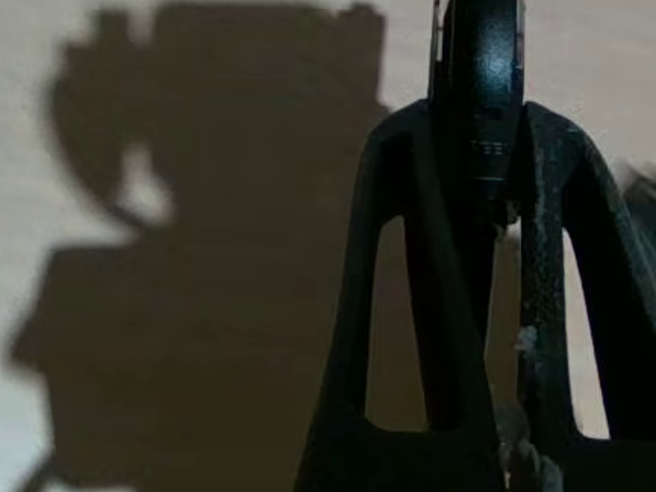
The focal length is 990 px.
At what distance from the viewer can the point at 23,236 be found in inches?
9.33

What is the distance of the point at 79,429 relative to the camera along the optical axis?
22.9cm

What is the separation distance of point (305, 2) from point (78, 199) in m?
0.08

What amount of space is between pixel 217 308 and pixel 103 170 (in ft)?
0.14

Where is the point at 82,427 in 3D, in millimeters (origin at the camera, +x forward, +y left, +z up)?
(229, 55, -41)

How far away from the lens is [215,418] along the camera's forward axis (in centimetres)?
23.4

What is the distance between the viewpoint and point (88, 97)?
0.811ft

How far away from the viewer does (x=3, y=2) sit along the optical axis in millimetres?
249

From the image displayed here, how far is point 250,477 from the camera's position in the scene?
0.23 meters

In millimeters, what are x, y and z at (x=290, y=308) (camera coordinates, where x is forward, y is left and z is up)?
(243, 9, -15)

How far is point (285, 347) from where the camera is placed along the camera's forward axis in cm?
24.0

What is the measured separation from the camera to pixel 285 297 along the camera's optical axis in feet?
0.80

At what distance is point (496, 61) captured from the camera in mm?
115

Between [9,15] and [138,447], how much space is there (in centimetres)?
11.1

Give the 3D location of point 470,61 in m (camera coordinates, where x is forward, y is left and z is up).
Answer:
(0.115, -0.017, 0.022)
